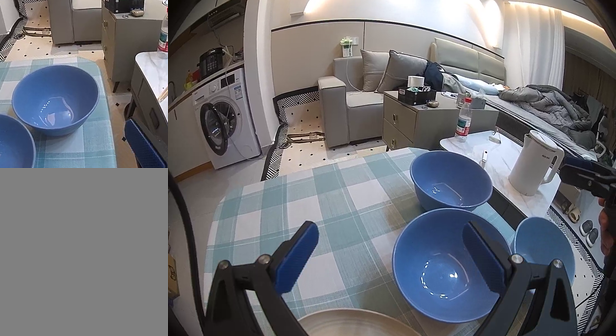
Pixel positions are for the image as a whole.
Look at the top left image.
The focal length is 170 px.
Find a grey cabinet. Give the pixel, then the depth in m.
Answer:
[124, 40], 0.763 m

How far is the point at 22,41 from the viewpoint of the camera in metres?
1.585

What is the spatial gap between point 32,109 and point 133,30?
59.6 cm

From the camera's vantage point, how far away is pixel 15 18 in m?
1.775

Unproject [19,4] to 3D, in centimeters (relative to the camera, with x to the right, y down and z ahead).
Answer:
(-79.2, -101.5, 182.4)

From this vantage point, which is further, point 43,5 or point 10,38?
point 43,5

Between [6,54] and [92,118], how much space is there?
1.322 metres

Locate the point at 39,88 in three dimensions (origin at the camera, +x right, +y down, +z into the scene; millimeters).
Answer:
(-101, 12, 368)

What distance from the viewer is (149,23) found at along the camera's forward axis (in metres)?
0.706

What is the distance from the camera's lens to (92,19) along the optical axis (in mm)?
1292

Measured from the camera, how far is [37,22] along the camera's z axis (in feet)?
6.415

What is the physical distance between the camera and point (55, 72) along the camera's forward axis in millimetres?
376

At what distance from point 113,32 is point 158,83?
0.360m

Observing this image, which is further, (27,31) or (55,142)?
(27,31)

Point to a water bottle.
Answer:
[167,32]

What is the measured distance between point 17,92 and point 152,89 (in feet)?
1.481

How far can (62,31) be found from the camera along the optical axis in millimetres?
1376

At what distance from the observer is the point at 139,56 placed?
70.9 centimetres

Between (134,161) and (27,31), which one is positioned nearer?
(134,161)
